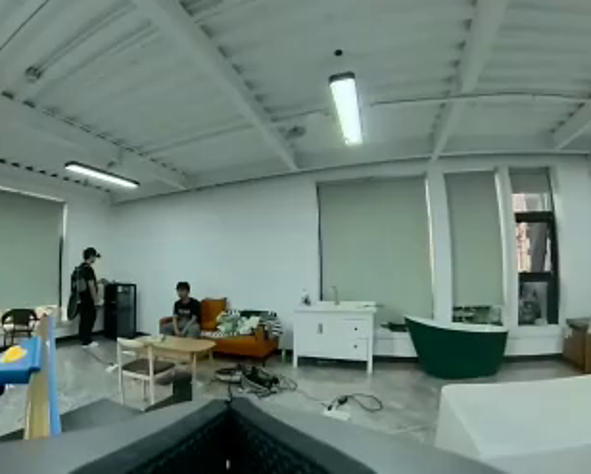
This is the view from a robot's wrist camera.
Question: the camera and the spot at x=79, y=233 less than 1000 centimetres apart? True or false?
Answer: true

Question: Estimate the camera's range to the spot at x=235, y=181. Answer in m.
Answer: 4.817 metres

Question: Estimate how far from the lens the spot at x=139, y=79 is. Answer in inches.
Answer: 86.2 inches

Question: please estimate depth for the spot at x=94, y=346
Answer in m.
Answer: 3.850 metres

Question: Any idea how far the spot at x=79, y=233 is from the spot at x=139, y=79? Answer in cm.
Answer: 382.3 centimetres

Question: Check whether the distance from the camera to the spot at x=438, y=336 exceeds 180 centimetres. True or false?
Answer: true

